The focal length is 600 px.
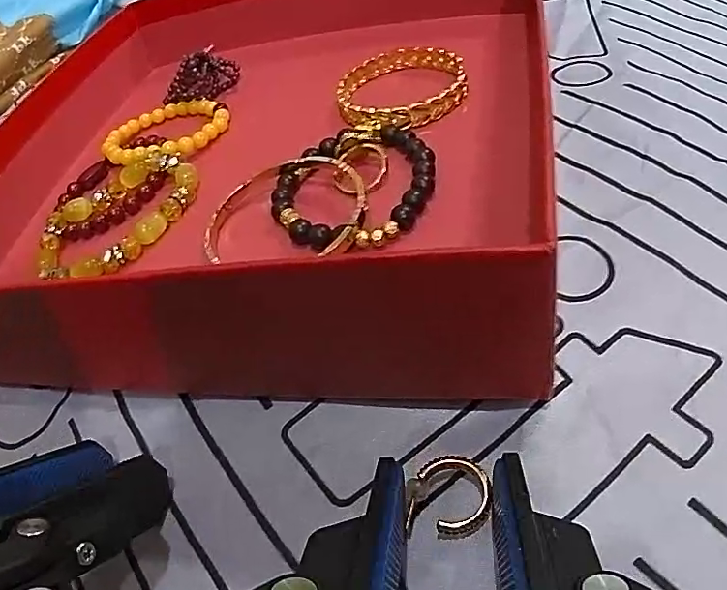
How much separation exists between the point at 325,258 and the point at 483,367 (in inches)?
1.72

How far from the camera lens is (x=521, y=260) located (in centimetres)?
10.2

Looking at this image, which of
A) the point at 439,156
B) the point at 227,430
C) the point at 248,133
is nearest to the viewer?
the point at 227,430

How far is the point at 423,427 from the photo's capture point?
142 millimetres

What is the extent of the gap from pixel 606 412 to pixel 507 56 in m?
0.186

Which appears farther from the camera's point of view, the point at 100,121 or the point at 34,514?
the point at 100,121

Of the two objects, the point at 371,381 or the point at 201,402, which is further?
the point at 201,402

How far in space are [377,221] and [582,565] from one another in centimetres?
13.5

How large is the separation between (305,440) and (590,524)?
0.072 meters

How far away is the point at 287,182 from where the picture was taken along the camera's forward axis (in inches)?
8.41

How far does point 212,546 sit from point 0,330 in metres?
0.091

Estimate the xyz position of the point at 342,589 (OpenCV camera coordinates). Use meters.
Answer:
(-0.004, 0.043, 0.081)

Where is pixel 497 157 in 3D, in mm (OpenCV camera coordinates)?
(46, -49, 204)

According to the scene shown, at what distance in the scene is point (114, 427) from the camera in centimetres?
16.6

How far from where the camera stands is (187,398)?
0.166 m

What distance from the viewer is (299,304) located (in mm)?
122

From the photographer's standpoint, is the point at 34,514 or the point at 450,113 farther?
the point at 450,113

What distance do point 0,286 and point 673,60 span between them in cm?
27.2

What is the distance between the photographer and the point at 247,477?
0.478 feet

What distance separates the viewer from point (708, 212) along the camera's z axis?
6.52 inches

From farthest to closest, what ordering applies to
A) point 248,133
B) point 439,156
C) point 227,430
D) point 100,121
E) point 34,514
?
point 100,121 → point 248,133 → point 439,156 → point 227,430 → point 34,514

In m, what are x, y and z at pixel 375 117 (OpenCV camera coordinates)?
(0.003, -0.070, 0.229)

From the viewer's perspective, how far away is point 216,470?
14.9cm
